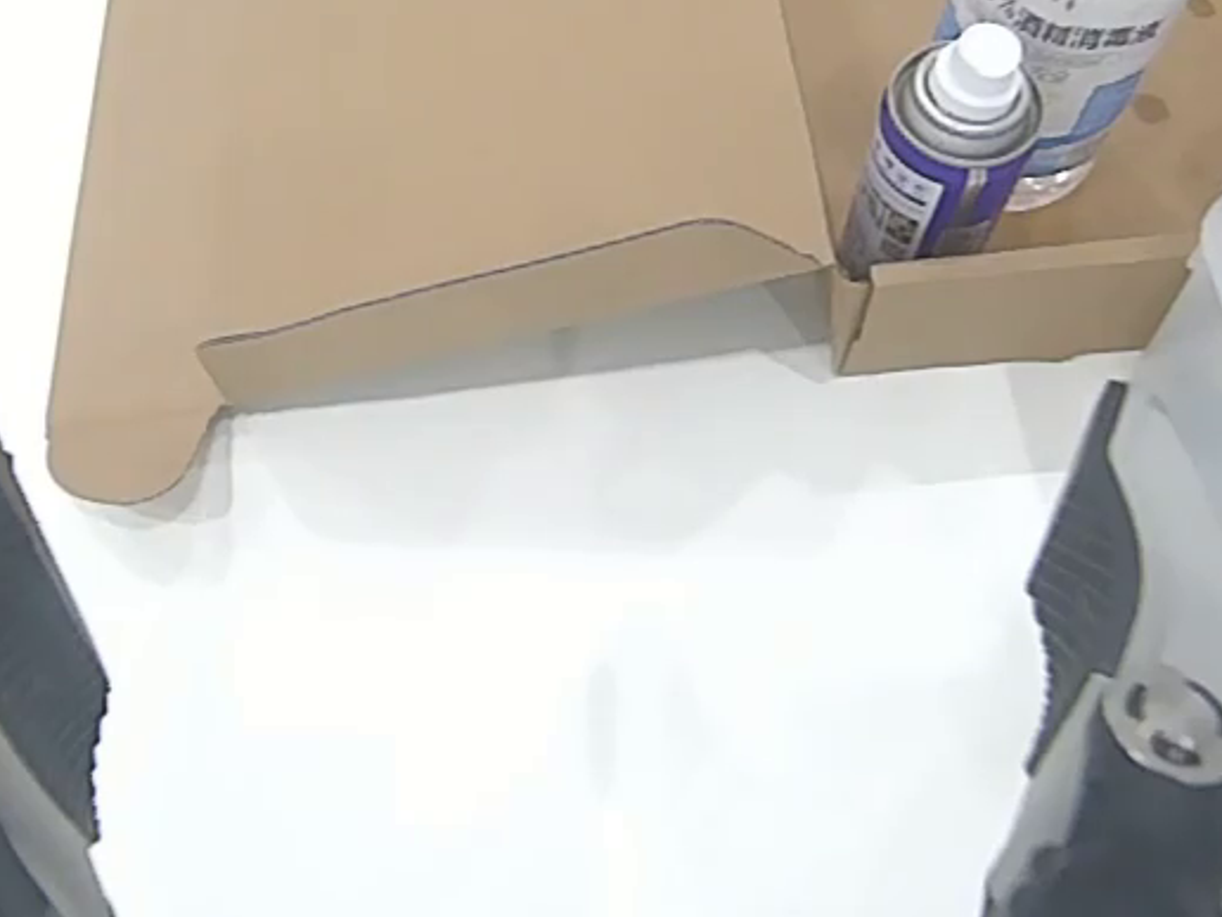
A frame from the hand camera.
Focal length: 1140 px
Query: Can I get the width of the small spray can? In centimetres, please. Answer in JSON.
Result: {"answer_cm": 4.0}
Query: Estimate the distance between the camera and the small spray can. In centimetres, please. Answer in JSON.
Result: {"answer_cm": 30.4}
